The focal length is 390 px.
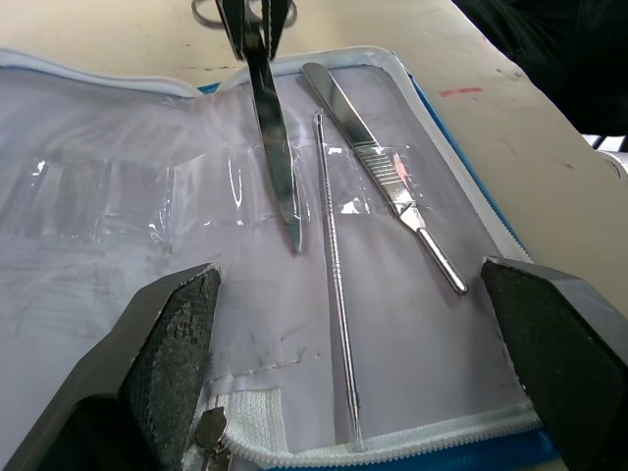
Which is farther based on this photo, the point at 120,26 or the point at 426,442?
the point at 120,26

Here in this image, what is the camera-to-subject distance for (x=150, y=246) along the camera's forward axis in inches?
4.41

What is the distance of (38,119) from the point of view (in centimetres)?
15.3

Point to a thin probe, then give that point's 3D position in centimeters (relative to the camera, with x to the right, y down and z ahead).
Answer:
(334, 266), at (0.5, 0.9, 10.5)

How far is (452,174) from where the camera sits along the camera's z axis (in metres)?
0.13

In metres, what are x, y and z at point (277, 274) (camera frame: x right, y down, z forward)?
(-0.010, 0.011, 0.104)

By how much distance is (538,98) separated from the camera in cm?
16.7

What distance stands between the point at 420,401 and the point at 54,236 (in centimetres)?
11.0

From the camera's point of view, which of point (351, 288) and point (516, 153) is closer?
point (351, 288)

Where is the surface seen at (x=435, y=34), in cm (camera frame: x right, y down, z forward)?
(6.8, -11.3, 21.8)

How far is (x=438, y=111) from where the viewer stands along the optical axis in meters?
0.16

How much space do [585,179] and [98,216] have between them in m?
0.16

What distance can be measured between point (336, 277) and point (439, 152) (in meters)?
0.06

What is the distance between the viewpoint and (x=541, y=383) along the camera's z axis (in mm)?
72

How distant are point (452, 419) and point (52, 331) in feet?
0.31

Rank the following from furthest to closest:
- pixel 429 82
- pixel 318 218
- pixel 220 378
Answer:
1. pixel 429 82
2. pixel 318 218
3. pixel 220 378

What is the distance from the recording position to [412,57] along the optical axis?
197 mm

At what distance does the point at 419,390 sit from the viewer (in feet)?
0.27
